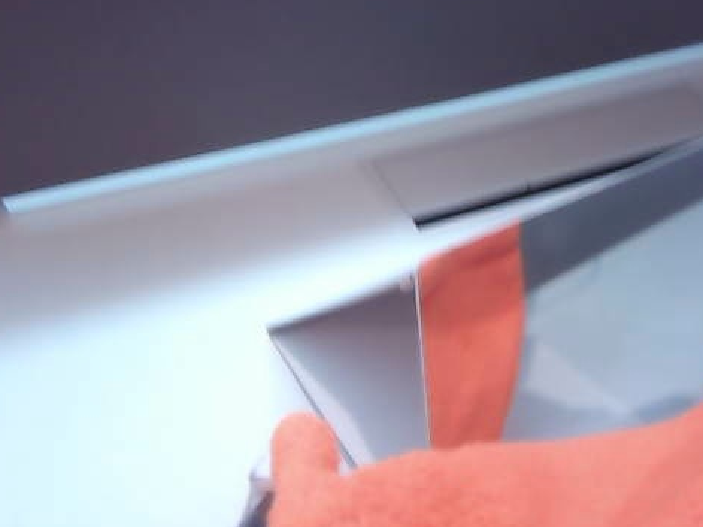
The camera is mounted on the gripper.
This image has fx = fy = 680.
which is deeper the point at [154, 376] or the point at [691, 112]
The point at [691, 112].
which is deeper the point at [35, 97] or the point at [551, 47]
The point at [551, 47].
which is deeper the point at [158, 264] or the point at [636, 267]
The point at [158, 264].
